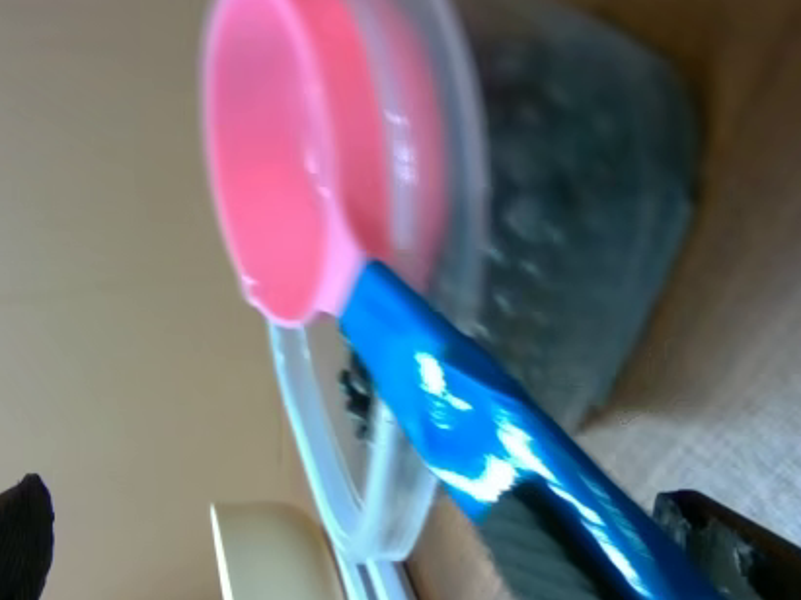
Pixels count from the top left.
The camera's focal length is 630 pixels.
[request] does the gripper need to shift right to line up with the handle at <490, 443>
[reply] Yes.
